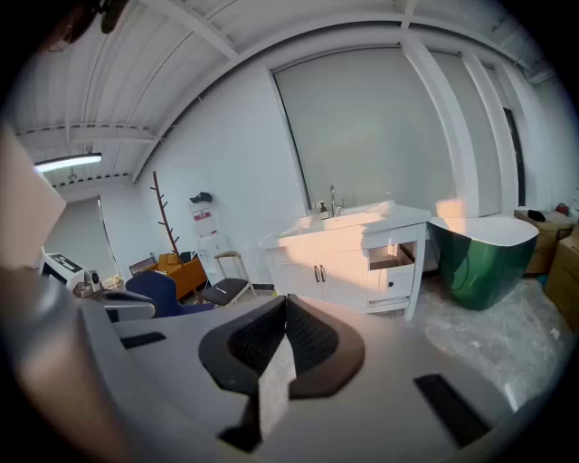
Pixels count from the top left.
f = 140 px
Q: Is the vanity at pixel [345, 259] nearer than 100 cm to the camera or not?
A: Yes.
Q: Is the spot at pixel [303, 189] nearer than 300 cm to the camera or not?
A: Yes.
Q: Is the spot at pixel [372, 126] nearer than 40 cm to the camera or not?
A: No.
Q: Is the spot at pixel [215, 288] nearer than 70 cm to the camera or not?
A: No.
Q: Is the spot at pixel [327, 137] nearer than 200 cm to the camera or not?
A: Yes.
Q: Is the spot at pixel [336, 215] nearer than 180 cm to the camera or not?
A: Yes.
